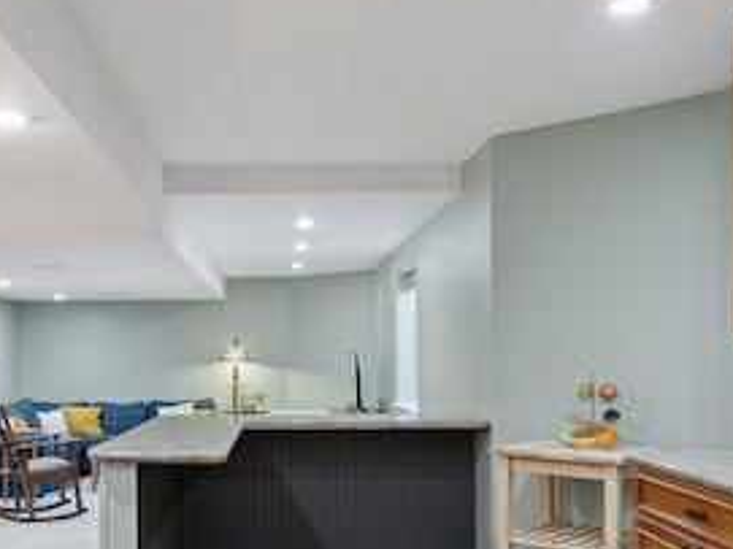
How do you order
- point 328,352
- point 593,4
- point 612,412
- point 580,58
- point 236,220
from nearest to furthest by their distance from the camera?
point 593,4 < point 580,58 < point 612,412 < point 236,220 < point 328,352

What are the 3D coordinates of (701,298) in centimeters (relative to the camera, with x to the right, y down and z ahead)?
(147, 13, 392)

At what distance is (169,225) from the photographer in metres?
5.12

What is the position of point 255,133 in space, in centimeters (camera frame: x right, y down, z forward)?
(-56, -67, 415)

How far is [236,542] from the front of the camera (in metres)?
4.64

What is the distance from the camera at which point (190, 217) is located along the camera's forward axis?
557 centimetres

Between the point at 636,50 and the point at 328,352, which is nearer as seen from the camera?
the point at 636,50

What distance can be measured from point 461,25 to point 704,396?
2.03 m

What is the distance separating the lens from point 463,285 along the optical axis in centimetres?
493

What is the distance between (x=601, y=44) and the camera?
320 cm

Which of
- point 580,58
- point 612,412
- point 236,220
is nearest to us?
point 580,58

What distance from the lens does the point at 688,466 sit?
8.48 ft

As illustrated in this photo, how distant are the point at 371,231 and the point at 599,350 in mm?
2656

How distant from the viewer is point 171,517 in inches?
160

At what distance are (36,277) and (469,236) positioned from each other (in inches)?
165

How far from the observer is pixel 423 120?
406cm

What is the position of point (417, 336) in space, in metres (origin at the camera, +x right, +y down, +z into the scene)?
(0.38, 0.51, 6.68)

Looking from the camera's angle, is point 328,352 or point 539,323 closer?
point 539,323

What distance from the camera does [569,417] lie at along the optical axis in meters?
4.08

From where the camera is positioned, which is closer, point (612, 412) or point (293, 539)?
point (612, 412)

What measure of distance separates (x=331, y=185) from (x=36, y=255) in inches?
92.6

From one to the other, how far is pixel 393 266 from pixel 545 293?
149 inches

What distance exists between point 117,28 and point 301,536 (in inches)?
119
